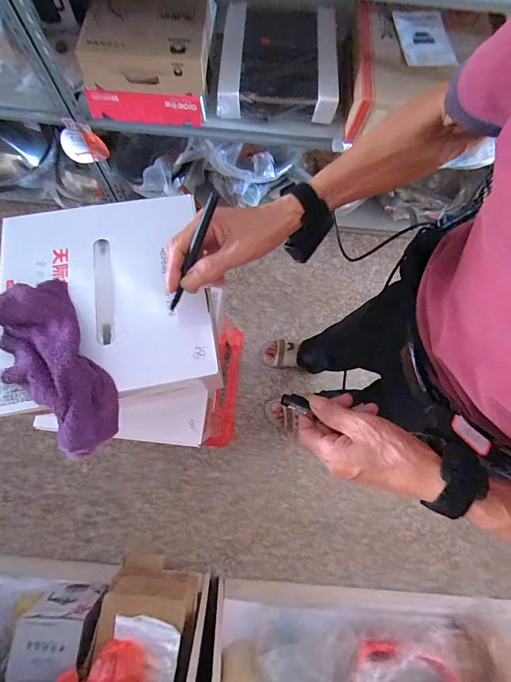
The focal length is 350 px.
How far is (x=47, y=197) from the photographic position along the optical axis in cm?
128.6

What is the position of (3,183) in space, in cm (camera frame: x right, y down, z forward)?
(-94.0, -60.5, 117.2)

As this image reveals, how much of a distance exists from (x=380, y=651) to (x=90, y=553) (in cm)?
83.5

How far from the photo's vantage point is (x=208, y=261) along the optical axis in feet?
1.095

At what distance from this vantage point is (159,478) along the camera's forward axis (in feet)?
4.135

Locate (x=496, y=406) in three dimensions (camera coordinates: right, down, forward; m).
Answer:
(0.224, 0.051, 0.346)

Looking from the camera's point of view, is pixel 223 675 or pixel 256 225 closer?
pixel 256 225

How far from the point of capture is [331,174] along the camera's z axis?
0.355 meters

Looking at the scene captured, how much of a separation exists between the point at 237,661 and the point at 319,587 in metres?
0.340

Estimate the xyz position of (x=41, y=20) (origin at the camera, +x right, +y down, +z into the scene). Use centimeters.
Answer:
(-61.4, -92.3, 81.6)

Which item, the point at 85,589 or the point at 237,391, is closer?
the point at 85,589

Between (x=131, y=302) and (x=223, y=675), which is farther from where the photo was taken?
(x=223, y=675)

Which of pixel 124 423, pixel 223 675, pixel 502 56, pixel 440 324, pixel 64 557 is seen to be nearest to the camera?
pixel 502 56

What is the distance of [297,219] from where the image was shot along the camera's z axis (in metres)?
0.359

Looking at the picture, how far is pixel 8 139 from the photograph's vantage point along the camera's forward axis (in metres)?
1.153

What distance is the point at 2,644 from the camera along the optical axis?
1032mm

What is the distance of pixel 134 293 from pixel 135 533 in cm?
104.9

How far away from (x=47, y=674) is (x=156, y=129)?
1345 mm

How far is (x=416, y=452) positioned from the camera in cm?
33.7

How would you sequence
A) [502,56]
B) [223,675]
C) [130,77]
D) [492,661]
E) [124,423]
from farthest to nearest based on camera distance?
1. [492,661]
2. [223,675]
3. [130,77]
4. [124,423]
5. [502,56]

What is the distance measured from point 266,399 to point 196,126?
0.945 meters

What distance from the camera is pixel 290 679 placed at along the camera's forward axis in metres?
0.961

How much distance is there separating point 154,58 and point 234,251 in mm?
743
